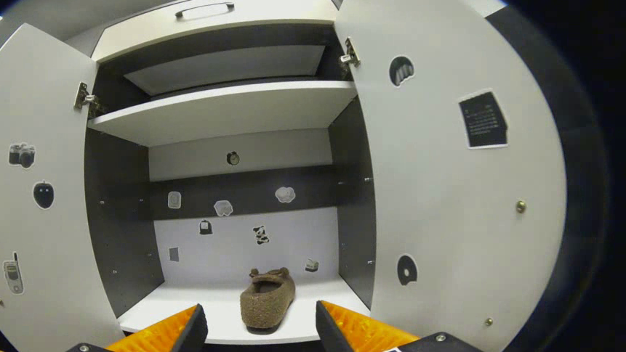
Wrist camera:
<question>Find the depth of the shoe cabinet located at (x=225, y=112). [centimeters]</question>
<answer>Approximately 43.1cm</answer>
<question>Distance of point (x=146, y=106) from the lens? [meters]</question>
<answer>Approximately 0.319m</answer>
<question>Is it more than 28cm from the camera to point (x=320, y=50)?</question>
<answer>Yes</answer>
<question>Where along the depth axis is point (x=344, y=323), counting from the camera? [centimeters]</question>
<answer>Approximately 11.1cm</answer>
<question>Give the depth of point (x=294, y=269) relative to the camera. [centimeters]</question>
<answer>Approximately 61.4cm</answer>
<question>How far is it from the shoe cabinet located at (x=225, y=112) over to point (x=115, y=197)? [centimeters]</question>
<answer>Approximately 33.0cm</answer>
